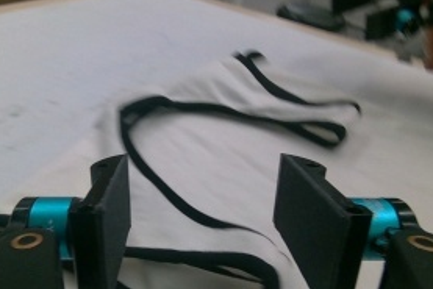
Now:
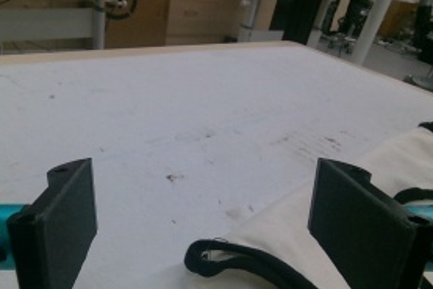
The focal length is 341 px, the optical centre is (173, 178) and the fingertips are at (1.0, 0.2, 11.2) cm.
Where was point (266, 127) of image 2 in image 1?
[90, 89]
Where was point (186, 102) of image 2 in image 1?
out of view
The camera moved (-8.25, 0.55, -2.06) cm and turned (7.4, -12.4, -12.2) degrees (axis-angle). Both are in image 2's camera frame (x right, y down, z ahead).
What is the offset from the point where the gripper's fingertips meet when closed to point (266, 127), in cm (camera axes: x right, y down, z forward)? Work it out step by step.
In image 1: (90, 89)
Lens distortion: small
Without the rotation = (90, 89) rotated by (-7.4, 12.4, 12.2) degrees = (181, 129)
Parallax in x = 181 - 266 = -85 px
Pixels from centre = 181 - 173 = 8 px
Depth = (focal length * move right - pixels from centre * move ahead) / parallax = (341 * (-8.25) - 8 * (-2.06)) / (-85) = (-2813.25 - (-16.48)) / (-85) = -2796.77 / (-85) = 32.9 cm
Right of the camera = (x - centre x) * depth / focal length = (266 - 173) * 32.9 / 341 = 9.0 cm
Down from the camera = (y - centre y) * depth / focal length = (127 - 178) * 32.9 / 341 = -4.9 cm
From the fingertips = (right, down, depth) - fingertips = (9.0, -4.9, 32.9) - (1.0, 0.2, 11.2) = (8.0, -5.1, 21.7) cm
Between the fingers? no
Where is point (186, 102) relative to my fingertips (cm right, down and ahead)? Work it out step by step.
In image 1: out of view, so can't triangulate
Depth by eye ≈ 35.0 cm
Right of the camera = (x - centre x) * depth / focal length = (186 - 173) * 35.0 / 341 = 1.3 cm
Down from the camera = (y - centre y) * depth / focal length = (102 - 178) * 35.0 / 341 = -7.8 cm
From the fingertips = (right, down, depth) - fingertips = (1.3, -7.8, 35.0) - (1.0, 0.2, 11.2) = (0.3, -8.0, 23.8) cm
Between the fingers? no
